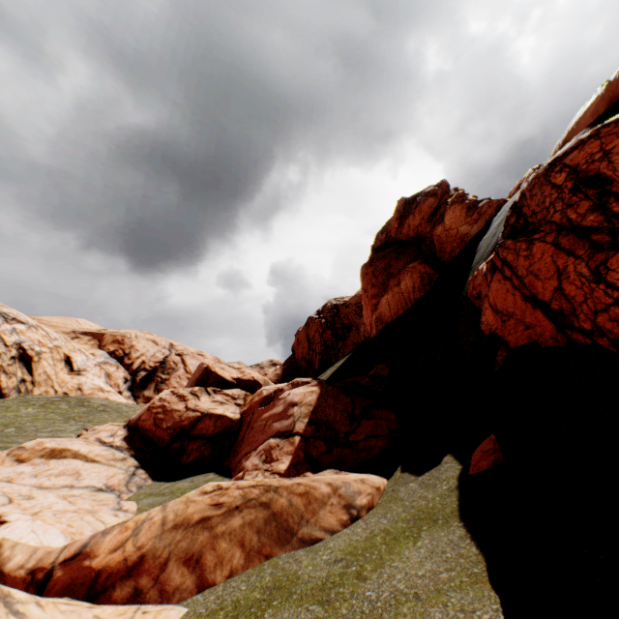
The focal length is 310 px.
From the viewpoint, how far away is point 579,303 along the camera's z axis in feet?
20.6

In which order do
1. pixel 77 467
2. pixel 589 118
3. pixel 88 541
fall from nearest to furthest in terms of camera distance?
pixel 88 541 → pixel 589 118 → pixel 77 467

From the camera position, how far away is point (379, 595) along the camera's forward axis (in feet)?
15.3

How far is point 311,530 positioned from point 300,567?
3.07 ft

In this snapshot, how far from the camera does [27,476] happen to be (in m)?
11.8

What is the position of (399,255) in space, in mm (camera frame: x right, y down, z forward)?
(6976, -4141, 23875)

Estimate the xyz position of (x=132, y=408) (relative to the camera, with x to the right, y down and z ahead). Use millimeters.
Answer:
(-19676, 10991, 34312)

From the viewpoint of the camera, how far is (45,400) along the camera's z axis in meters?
31.2

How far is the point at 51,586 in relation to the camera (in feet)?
18.9

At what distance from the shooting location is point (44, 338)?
40.1m

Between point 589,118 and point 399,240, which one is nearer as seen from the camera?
point 589,118

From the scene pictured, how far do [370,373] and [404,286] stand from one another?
767 cm

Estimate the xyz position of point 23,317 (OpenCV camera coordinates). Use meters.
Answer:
(-35.67, 1.03, 38.62)

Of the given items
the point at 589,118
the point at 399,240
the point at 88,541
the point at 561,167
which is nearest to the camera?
the point at 88,541

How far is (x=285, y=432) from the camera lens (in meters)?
12.4

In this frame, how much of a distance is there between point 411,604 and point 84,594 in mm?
5848

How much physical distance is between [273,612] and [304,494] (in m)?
2.57

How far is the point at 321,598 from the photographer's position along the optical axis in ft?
16.0

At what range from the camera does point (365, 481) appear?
7938 millimetres

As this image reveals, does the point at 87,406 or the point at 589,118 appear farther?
the point at 87,406

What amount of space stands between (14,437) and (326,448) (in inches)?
810

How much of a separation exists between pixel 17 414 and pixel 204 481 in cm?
2253

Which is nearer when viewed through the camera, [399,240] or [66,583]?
[66,583]
